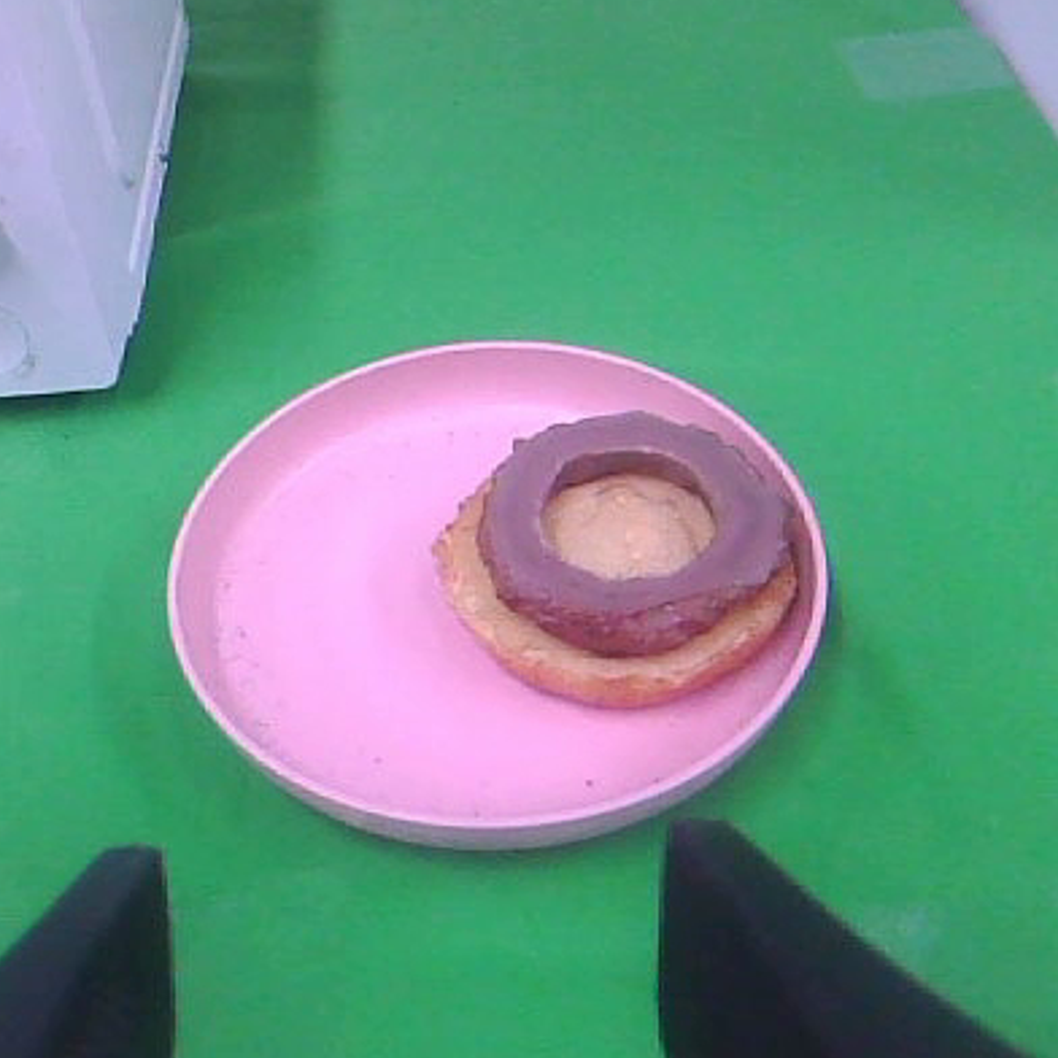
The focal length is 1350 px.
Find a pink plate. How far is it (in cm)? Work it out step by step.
Position in the image: (325, 651)
Edges: (171, 596), (824, 596)
Size in the image = 824 - 171 = 653 px
Actual size ≈ 21.1 cm
Distance = focal length × actual size / size in the image = 1350 × 21.1 / 653 = 43.6 cm
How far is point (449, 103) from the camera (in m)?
0.674
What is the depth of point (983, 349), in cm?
53.2
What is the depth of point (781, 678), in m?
0.420
